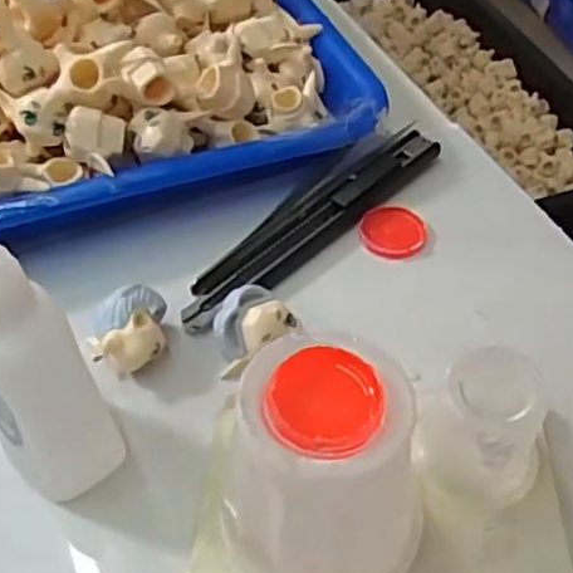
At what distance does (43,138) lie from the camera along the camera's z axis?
281 mm

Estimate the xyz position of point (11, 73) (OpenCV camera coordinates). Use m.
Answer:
(-0.096, -0.074, 0.277)

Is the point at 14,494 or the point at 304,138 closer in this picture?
the point at 14,494

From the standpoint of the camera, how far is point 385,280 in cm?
28.3

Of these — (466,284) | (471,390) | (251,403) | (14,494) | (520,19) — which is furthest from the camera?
(520,19)

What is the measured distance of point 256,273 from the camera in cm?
27.7

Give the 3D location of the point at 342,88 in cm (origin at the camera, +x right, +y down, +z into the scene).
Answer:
(2.4, -8.4, 32.8)

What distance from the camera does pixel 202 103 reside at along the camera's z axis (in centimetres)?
29.1

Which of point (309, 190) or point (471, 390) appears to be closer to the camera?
point (471, 390)

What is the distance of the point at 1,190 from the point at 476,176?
188 millimetres

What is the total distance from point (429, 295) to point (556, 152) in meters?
0.49

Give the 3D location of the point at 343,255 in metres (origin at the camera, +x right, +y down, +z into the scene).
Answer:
(0.022, -0.012, 0.290)

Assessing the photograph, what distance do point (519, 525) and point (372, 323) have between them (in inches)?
3.51

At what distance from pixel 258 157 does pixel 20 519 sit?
0.498ft

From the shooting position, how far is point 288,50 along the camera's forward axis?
32.4 cm

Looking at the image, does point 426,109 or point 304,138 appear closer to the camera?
point 304,138

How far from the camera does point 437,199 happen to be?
31.4 cm

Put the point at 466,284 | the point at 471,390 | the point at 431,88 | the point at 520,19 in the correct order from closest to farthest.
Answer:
the point at 471,390, the point at 466,284, the point at 431,88, the point at 520,19

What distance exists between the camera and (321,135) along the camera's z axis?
29.7cm

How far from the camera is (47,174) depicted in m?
0.28

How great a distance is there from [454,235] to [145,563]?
169mm

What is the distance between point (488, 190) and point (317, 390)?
0.18 metres

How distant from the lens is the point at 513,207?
0.31 metres
